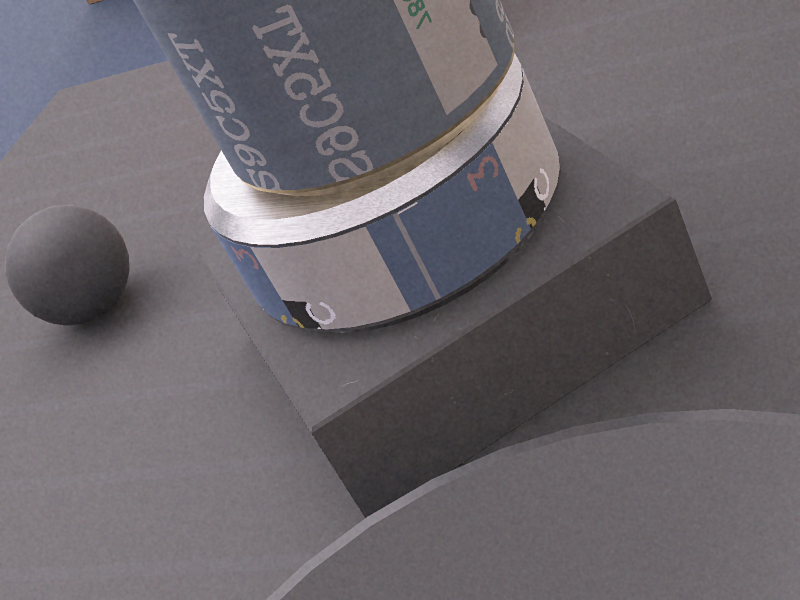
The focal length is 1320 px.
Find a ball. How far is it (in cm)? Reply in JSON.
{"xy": [67, 265], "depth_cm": 41.5}
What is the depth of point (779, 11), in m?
0.41
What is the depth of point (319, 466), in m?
0.33
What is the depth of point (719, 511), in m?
0.25
